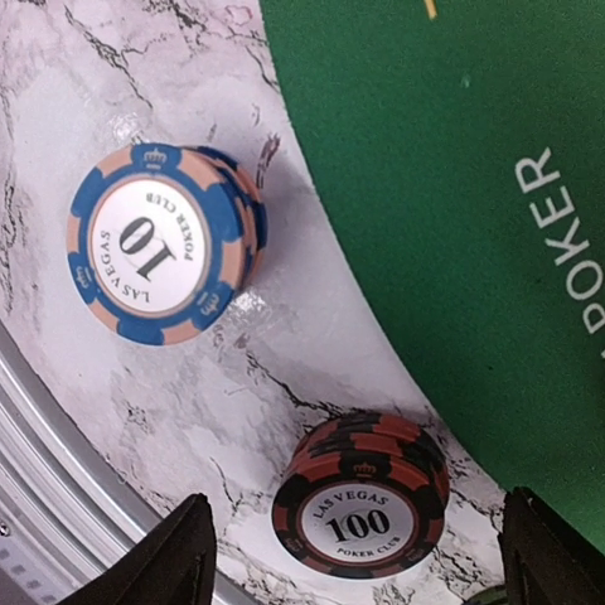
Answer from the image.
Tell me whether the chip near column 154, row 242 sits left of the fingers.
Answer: yep
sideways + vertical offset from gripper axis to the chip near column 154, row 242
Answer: Shift 3.9 cm to the left and 6.4 cm up.
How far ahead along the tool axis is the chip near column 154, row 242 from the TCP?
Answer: 1.1 cm more.
